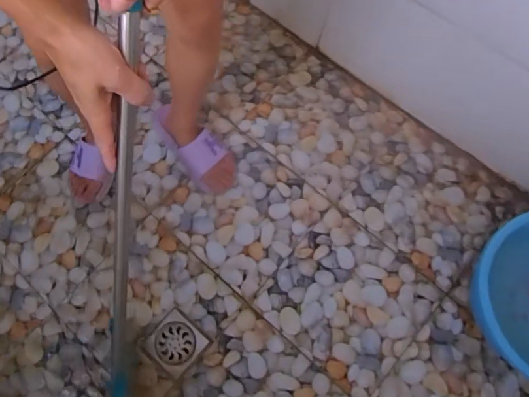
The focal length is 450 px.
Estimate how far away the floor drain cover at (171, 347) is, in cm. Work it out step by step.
Edge pixels: (193, 323), (157, 363)
Actual size ≈ 11.3 cm
Size in the image = √((193 - 157)² + (363 - 323)²) = 54 px
Depth = focal length · actual size / size in the image = 450 · 11.3 / 54 = 94.2 cm
